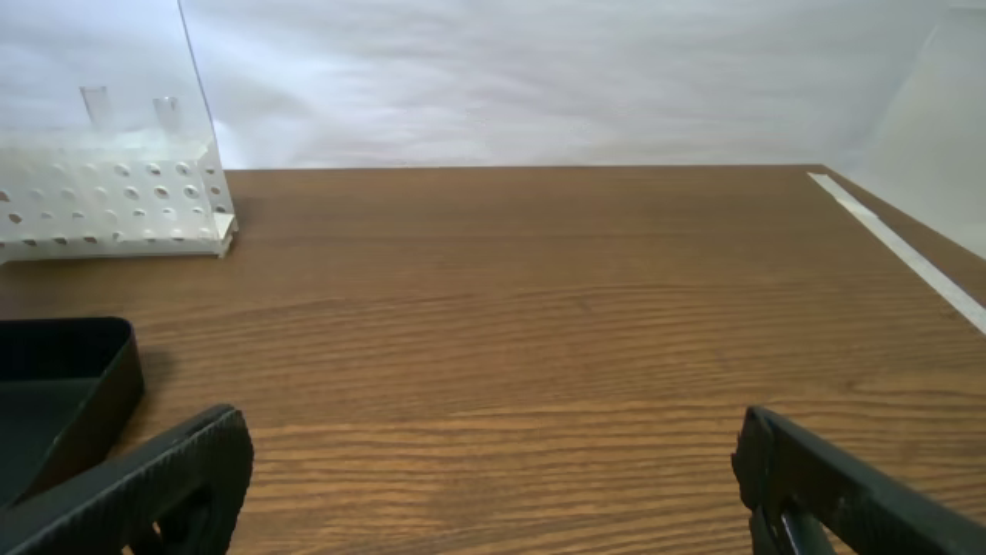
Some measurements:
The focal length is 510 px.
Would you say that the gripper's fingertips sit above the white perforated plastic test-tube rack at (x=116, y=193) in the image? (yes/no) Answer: No.
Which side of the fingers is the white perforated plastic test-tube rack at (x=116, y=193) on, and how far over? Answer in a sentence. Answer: Relative to the jaws, the side-to-side position of the white perforated plastic test-tube rack at (x=116, y=193) is 31.7 cm left.
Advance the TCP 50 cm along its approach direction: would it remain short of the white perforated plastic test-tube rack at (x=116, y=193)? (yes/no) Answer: no
